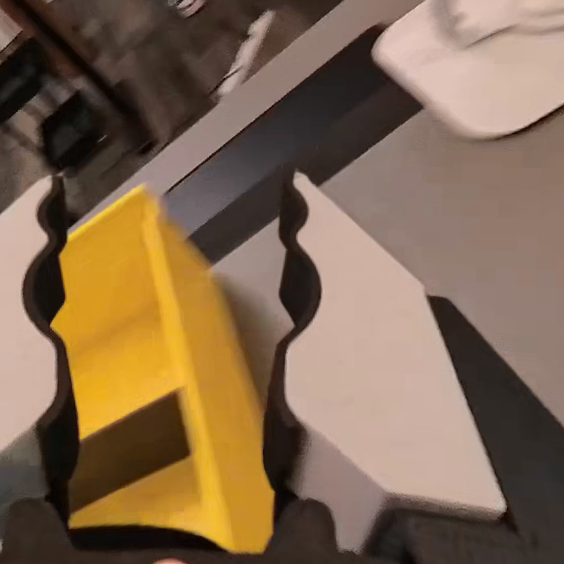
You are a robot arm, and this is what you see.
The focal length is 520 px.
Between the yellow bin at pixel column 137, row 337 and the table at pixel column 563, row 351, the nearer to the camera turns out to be the table.
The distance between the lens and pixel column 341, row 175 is 40.7 centimetres.
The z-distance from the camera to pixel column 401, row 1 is 46.7 centimetres.
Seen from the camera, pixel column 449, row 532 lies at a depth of 6.6 centimetres.
